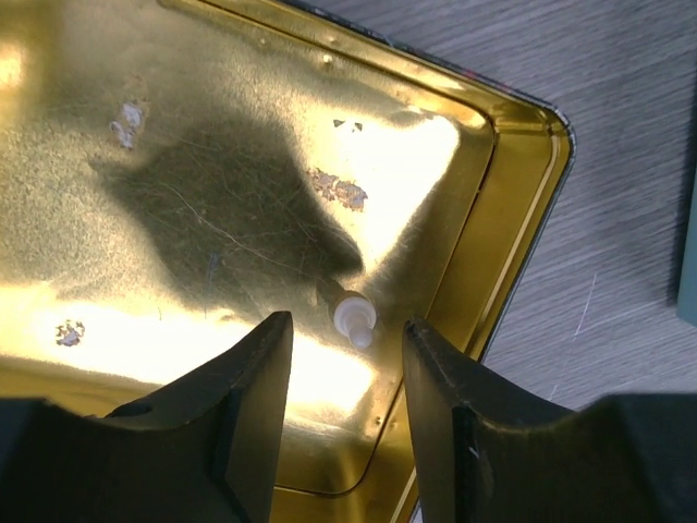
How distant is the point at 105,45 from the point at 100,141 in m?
0.03

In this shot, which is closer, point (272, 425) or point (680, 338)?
point (272, 425)

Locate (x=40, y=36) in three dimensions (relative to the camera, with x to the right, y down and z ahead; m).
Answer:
(-0.095, -0.069, 0.145)

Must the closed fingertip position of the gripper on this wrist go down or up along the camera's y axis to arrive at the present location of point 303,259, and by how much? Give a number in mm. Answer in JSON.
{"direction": "up", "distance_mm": 20}

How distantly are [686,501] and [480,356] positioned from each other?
0.11 m

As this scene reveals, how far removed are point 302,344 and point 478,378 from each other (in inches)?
4.12

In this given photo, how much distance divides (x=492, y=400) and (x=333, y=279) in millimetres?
106

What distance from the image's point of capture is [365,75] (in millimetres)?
159

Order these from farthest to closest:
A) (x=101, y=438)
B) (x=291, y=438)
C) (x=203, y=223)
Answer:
(x=291, y=438) > (x=203, y=223) > (x=101, y=438)

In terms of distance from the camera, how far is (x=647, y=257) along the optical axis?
0.19 metres

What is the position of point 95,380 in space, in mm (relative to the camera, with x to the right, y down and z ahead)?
(-97, 46, 179)

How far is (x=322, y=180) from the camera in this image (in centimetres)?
16.7

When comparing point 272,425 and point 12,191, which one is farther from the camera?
point 12,191

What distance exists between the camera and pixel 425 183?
0.17m

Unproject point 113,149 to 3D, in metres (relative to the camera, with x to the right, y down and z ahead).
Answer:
(-0.078, -0.037, 0.157)

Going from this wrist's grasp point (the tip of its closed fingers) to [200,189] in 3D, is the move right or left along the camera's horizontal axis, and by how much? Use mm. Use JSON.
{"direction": "left", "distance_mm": 50}

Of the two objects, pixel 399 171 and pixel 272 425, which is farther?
pixel 399 171

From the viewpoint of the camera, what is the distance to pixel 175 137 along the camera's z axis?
158 millimetres

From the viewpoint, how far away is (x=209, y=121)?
6.21 inches

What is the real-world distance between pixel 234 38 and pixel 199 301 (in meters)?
0.09

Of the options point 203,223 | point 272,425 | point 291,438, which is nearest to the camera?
point 272,425

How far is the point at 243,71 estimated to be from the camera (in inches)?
6.09

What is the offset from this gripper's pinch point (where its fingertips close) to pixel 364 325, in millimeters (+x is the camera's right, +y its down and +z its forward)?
(7, 4, 30)

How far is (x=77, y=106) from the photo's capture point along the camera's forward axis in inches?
5.98

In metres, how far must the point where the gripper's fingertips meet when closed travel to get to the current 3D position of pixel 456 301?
0.04

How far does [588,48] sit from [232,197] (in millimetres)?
138

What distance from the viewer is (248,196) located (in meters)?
0.17
